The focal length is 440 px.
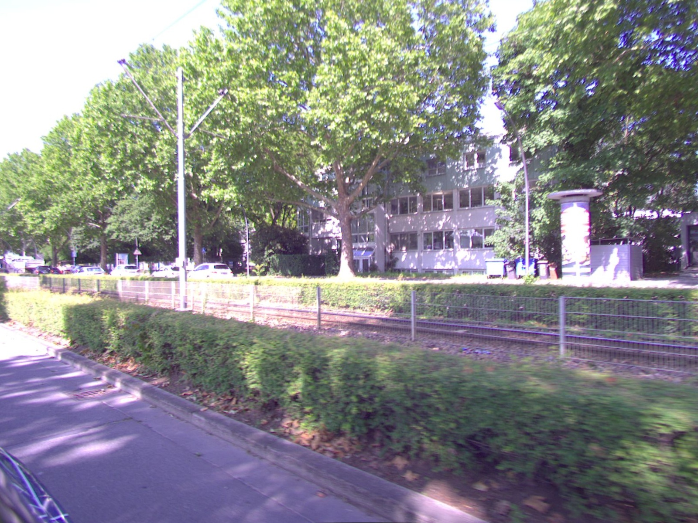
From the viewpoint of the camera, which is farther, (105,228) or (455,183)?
(105,228)

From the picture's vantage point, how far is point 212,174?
38.8m

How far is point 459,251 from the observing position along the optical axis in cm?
3645

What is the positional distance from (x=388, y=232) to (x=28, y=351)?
35.2m

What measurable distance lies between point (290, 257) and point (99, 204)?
39.8m

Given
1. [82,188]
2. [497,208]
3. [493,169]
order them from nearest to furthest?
1. [497,208]
2. [493,169]
3. [82,188]

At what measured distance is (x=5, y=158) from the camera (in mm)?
77598

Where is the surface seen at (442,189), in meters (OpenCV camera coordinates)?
(8.19, -6.09, 37.45)

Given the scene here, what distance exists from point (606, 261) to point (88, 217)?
63731 millimetres

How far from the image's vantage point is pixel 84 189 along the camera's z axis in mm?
56290

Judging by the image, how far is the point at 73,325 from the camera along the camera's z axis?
7753 mm

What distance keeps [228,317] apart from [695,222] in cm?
3206

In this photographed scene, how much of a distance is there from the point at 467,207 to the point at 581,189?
16.9m

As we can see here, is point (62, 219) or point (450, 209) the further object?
point (62, 219)

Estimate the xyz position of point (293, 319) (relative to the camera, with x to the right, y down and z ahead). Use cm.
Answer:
(-141, 145, 1122)

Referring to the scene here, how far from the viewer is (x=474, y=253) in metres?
35.5

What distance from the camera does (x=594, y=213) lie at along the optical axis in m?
21.6

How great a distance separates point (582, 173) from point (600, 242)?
6051 millimetres

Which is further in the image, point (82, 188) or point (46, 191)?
point (82, 188)

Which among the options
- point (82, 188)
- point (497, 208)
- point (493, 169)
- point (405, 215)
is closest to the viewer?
point (497, 208)

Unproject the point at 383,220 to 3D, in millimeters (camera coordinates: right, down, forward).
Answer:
(3354, -3815, 41436)

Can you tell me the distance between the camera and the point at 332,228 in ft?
154

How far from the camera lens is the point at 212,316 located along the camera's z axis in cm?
1182
